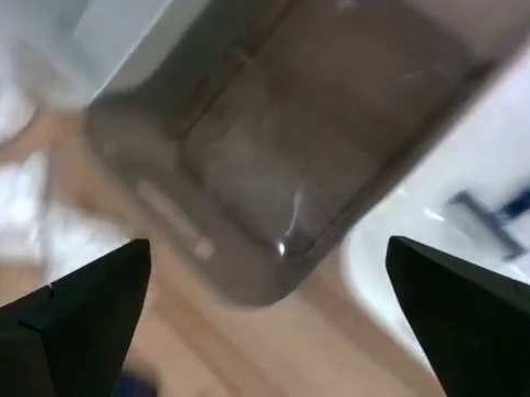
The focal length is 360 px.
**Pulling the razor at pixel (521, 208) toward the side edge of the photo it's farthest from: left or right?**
left

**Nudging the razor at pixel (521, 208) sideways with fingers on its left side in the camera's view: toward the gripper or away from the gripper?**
away from the gripper

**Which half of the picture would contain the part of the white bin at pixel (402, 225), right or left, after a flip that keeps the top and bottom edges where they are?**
left

